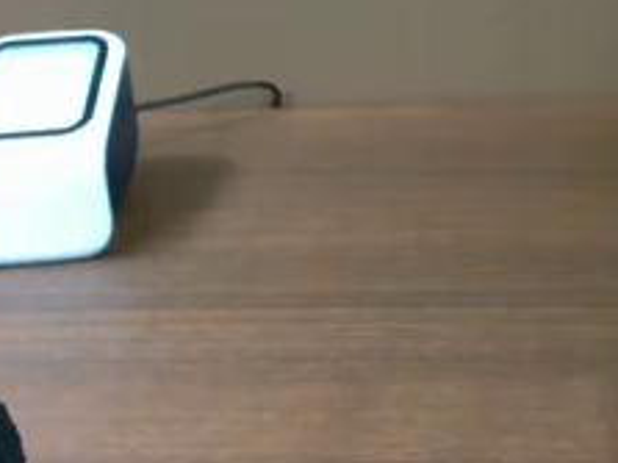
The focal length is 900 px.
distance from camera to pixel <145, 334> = 440 mm
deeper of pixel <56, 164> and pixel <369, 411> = pixel <56, 164>
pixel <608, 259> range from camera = 440 mm
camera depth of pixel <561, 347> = 391 mm
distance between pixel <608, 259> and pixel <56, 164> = 281 mm
